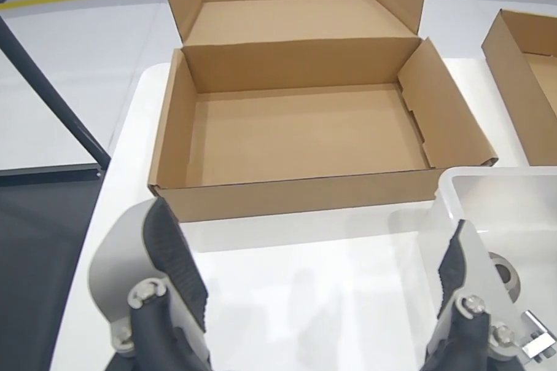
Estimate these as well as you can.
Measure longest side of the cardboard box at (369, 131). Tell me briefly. Roughly 31.5 centimeters at its longest.
